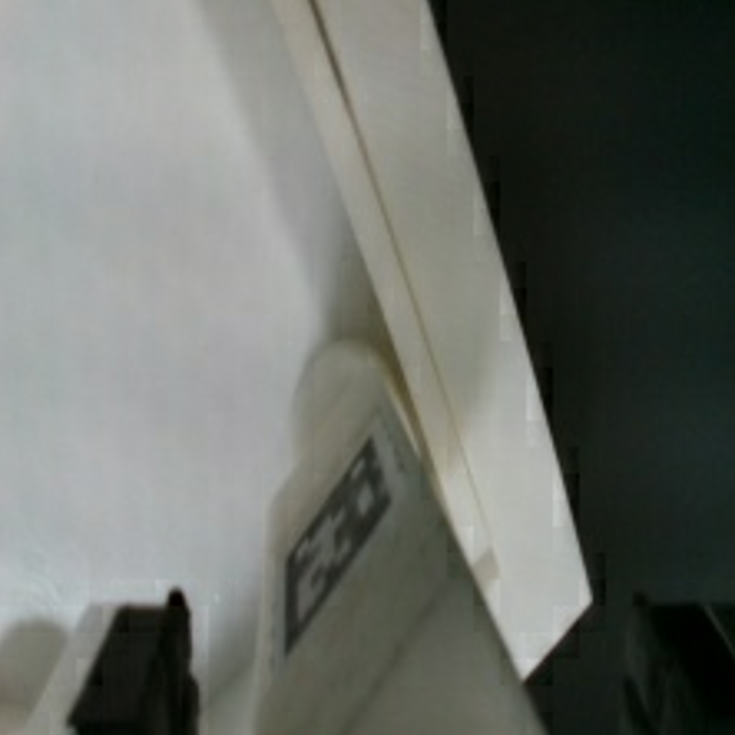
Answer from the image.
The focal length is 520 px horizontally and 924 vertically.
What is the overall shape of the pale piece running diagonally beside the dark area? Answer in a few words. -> Long, straight and bar-like
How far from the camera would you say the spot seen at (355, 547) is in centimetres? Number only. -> 8.4
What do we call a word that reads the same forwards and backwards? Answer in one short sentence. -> It is called a palindrome.
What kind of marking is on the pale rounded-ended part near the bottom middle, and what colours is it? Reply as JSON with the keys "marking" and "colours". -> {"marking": "square-patterned fiducial code", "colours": ["black", "white"]}
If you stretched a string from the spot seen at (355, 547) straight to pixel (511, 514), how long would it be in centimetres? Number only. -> 6.2
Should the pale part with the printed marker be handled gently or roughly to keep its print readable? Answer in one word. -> Gently
